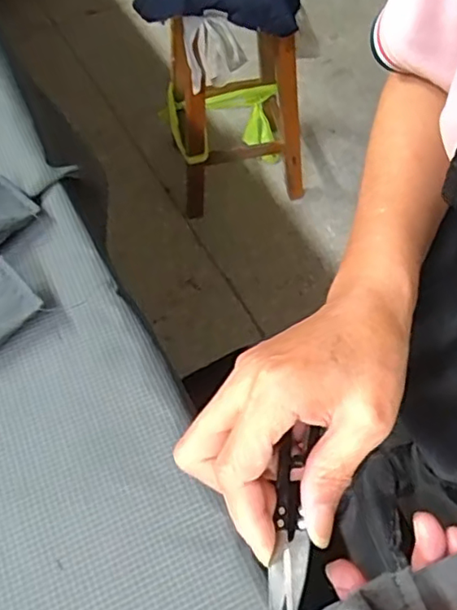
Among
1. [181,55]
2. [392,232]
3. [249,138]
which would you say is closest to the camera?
[392,232]

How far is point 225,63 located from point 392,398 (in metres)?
0.91

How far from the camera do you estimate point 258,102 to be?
4.533ft

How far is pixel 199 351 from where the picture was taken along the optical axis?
129.0 cm

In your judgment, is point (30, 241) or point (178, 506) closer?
point (178, 506)

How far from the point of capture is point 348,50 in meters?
1.76

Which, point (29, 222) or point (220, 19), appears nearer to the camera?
point (29, 222)

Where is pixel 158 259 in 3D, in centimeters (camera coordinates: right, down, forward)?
(-15.9, -10.8, 136.0)

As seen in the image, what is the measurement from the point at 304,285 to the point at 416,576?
1.08 meters

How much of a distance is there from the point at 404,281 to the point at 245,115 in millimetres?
1275

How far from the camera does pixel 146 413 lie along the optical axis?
383 mm

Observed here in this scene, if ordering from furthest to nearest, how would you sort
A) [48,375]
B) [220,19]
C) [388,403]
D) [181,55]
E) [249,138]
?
[249,138] > [181,55] > [220,19] > [48,375] > [388,403]

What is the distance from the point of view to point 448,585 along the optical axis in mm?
246

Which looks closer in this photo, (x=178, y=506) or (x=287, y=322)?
(x=178, y=506)

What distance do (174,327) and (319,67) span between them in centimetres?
90.7

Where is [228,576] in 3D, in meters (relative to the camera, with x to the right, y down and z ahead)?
(0.001, 0.145, 0.338)

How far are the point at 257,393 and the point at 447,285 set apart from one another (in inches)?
5.61

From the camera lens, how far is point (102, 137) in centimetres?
144.9

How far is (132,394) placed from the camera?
388mm

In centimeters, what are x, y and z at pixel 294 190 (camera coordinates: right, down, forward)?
(16.6, -28.4, 141.1)

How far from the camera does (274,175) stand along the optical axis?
1.49 metres

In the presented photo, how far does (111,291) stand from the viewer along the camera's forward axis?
1.388 feet

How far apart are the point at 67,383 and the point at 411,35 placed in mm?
303
